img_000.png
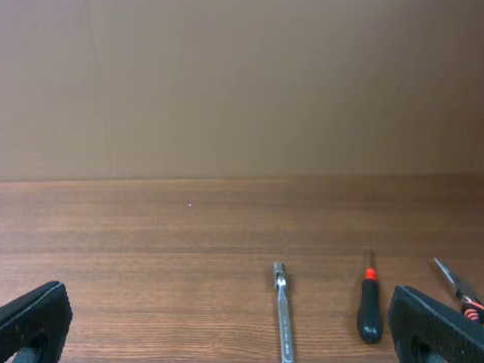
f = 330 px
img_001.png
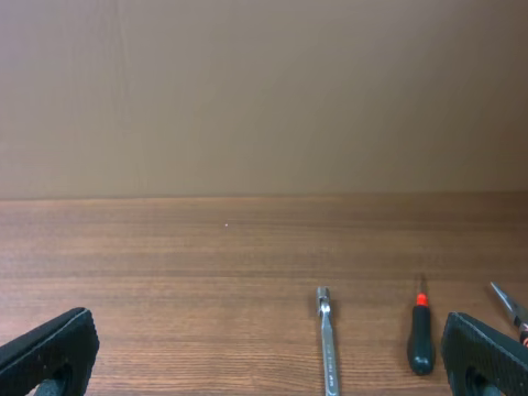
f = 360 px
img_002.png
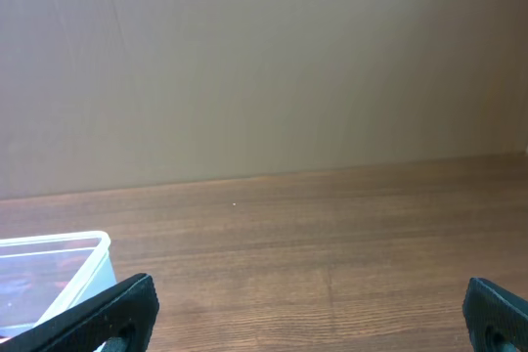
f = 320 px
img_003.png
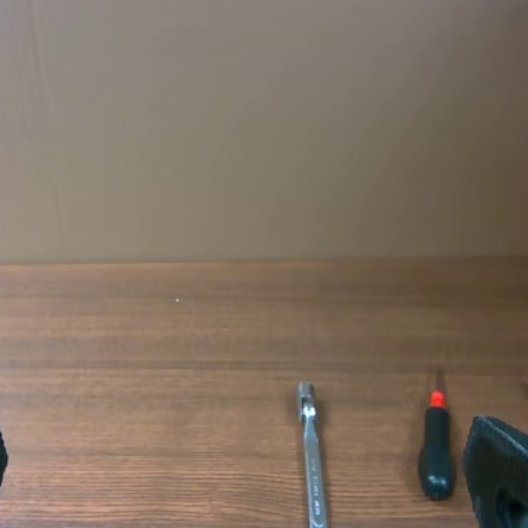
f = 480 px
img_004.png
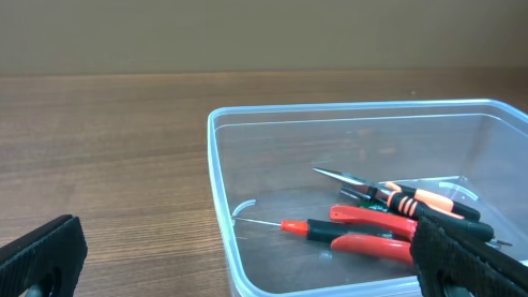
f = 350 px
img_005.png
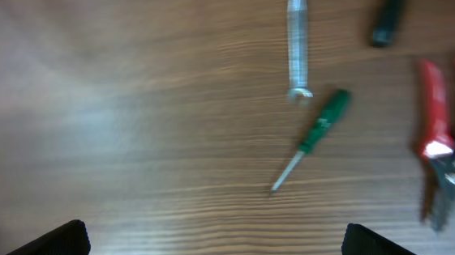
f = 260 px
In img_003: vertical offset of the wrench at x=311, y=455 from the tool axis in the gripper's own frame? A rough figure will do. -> down: 186 mm
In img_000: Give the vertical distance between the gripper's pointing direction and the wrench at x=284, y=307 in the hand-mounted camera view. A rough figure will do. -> down: 184 mm
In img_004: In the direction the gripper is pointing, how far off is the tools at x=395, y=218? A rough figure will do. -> about 169 mm
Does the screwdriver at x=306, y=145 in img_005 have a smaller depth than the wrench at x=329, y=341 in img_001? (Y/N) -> Y
